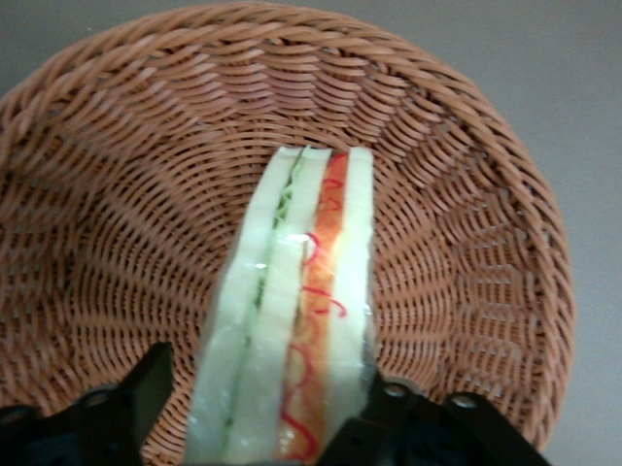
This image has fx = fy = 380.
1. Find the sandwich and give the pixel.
(293, 331)
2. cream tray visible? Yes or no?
No
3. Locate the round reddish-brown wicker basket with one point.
(108, 194)
